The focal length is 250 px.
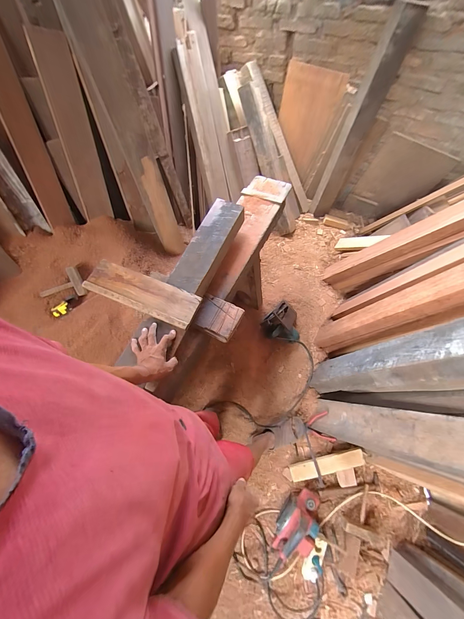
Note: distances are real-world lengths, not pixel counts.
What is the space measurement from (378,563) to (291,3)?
243.9cm

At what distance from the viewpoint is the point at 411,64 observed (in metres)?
1.183

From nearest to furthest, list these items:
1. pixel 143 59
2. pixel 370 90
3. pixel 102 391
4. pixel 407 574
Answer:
pixel 102 391, pixel 143 59, pixel 407 574, pixel 370 90

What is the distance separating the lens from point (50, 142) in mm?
852

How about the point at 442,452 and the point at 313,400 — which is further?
the point at 313,400

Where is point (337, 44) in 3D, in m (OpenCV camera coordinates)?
(0.515, -1.297, 1.223)

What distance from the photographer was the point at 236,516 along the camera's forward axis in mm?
519

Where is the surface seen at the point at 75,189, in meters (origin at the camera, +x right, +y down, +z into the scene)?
(-0.605, -0.462, 0.964)

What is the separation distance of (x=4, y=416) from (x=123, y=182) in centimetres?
107.9

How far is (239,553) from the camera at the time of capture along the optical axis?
3.419 ft

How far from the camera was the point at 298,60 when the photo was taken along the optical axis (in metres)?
1.303

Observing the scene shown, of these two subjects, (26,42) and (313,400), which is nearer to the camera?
(26,42)

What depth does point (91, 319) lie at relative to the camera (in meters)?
0.921

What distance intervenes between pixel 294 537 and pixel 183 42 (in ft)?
6.399

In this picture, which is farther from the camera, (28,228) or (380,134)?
(380,134)

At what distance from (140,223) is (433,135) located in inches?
64.72

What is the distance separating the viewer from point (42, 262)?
3.048 ft

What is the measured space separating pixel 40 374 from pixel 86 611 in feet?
0.610

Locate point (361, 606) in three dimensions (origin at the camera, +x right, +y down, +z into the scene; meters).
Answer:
(0.501, 1.151, 0.970)

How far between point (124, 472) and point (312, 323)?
1.346m

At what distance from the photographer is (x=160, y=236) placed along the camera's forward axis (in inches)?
48.13

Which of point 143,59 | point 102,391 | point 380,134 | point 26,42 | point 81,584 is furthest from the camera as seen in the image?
point 380,134

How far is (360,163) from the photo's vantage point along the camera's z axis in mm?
1585
